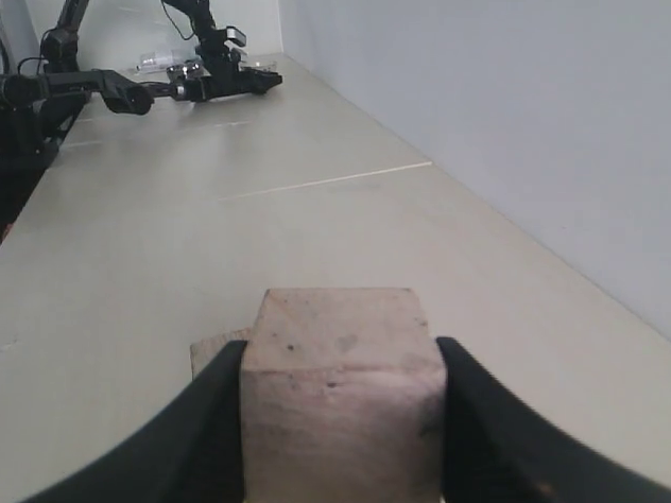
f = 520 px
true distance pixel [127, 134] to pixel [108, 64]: 0.79 meters
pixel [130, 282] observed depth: 0.64 meters
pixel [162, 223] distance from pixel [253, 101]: 0.66 meters
